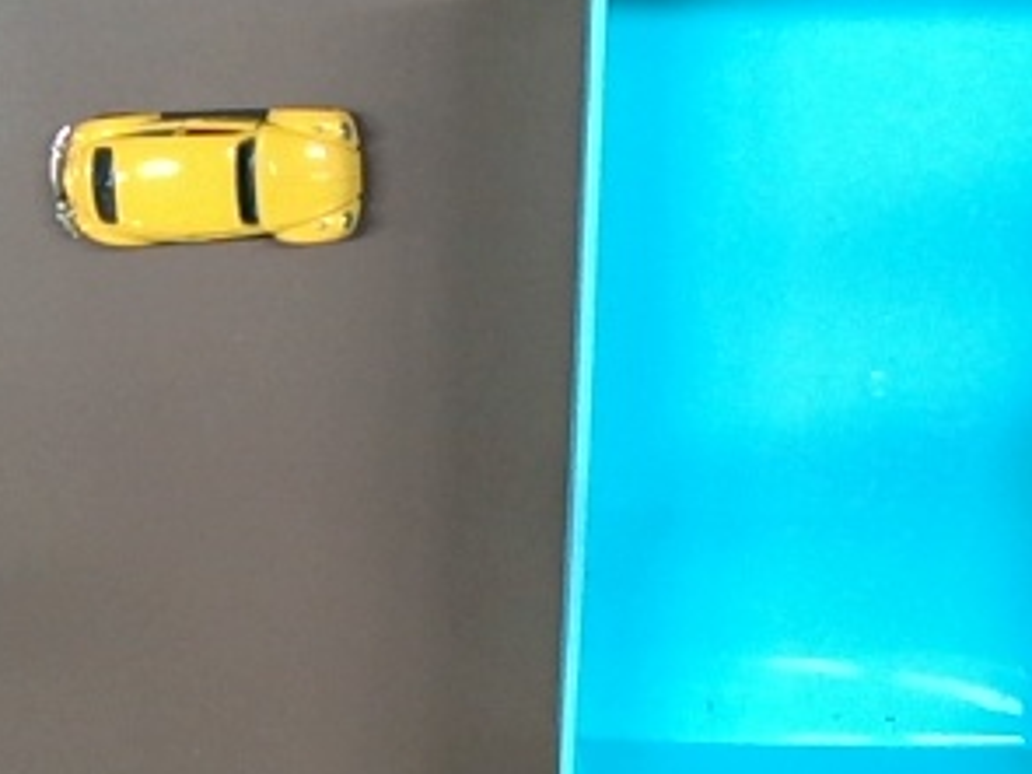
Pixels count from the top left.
Would someone who claims the yellow beetle car lies left of the image centre be mistaken?
Options: yes | no
no
Should a planner that only sees the right half of the picture be able to grasp the yellow beetle car?
Options: yes | no
no
